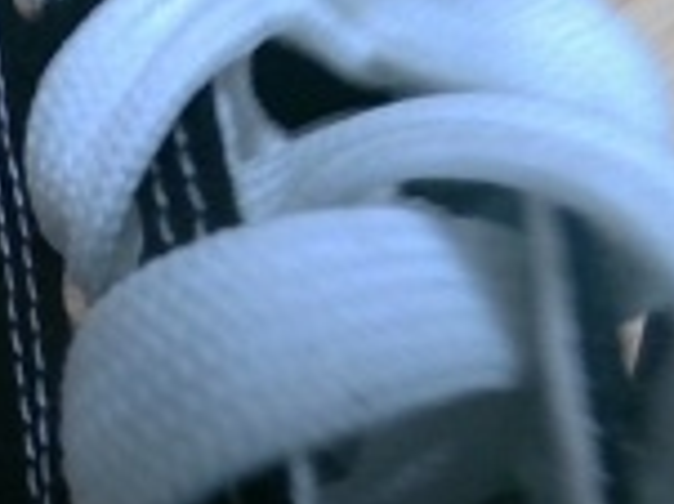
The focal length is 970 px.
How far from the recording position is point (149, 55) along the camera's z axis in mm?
61

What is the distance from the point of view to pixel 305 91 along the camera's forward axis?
6.4cm

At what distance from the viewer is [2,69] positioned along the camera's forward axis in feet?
0.254

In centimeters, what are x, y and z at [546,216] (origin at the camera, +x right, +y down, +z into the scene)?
(1.0, -0.2, 5.1)

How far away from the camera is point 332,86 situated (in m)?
0.064

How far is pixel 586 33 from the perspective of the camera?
0.058 metres

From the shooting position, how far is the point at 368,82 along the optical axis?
0.208 feet

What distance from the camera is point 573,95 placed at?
57 mm

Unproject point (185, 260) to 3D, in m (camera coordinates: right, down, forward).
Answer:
(-0.008, 0.000, 0.049)

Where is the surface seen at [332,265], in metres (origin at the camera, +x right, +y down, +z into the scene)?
(0.000, 0.001, 0.050)

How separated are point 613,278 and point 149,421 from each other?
0.024 metres

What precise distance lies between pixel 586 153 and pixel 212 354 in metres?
0.020

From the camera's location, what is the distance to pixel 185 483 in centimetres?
4.5

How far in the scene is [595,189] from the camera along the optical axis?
5.0 centimetres

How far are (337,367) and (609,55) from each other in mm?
25

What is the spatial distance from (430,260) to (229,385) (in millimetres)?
11

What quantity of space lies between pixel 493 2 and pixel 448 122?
0.013 metres
